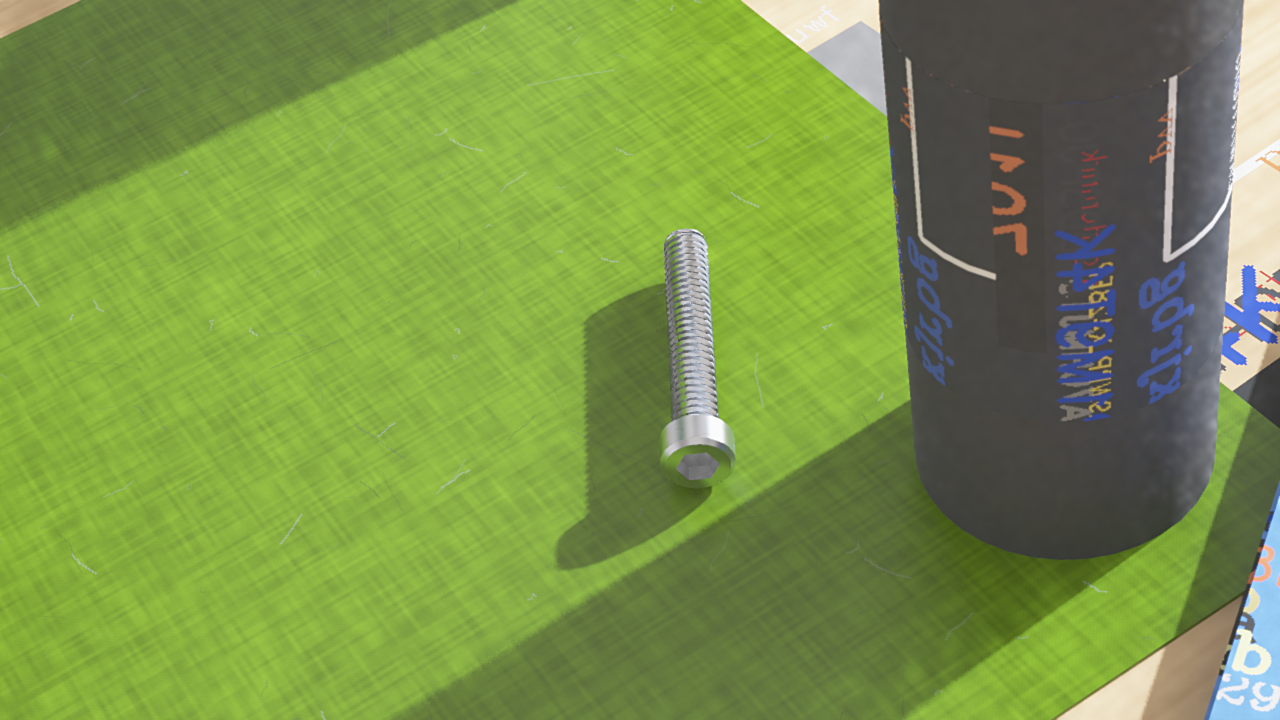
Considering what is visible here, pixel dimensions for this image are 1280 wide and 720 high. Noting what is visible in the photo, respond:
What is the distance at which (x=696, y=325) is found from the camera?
48.1 centimetres

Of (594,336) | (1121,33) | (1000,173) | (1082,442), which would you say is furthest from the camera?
(594,336)

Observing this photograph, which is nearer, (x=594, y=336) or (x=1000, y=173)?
(x=1000, y=173)

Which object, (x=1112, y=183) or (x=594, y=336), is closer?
(x=1112, y=183)

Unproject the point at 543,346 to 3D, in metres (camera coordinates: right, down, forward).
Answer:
(-0.021, -0.003, 0.500)

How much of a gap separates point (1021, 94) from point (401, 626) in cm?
17.1

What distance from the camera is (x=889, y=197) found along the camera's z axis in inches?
20.39

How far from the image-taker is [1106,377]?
0.403m

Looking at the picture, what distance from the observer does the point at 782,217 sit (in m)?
0.518

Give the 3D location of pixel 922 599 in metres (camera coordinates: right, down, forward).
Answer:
(0.055, 0.046, 0.438)

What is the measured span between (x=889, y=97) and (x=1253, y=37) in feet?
0.614

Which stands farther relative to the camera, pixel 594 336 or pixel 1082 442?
pixel 594 336

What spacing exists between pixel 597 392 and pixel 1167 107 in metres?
0.164

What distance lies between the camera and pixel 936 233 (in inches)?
15.47

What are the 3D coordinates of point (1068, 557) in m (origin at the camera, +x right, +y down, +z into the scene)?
(0.083, 0.038, 0.439)

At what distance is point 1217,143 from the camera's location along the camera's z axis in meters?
0.378

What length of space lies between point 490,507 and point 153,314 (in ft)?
0.351

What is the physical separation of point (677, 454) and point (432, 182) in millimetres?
121

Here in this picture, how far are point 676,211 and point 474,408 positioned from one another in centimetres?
7.2

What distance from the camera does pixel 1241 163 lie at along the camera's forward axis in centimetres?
51.1

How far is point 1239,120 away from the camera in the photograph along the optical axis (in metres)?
0.521

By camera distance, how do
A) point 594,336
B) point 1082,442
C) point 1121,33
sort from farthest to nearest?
point 594,336, point 1082,442, point 1121,33

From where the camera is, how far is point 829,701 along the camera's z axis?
1.393ft
